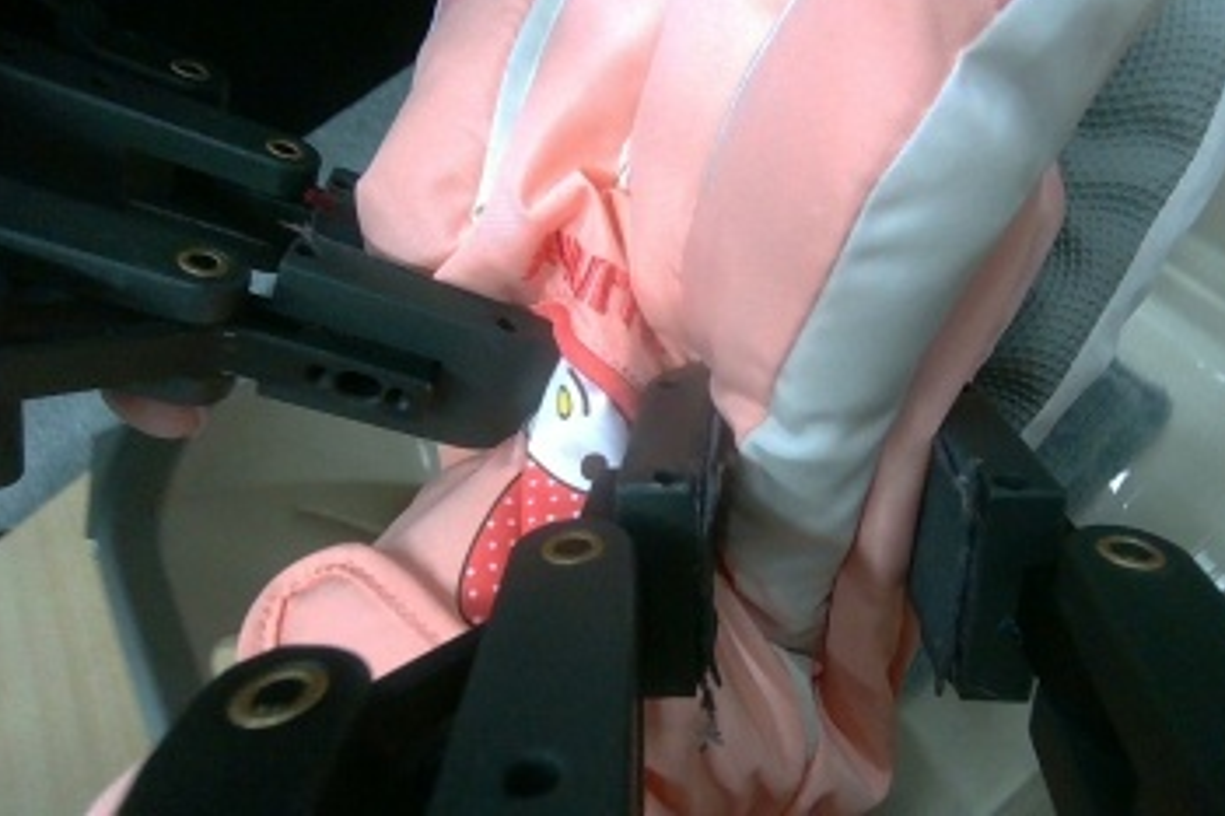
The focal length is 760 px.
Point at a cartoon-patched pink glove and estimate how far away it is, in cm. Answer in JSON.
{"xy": [719, 162], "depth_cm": 7.6}
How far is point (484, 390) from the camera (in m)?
0.091
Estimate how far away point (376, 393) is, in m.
0.091
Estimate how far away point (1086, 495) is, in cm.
19.3
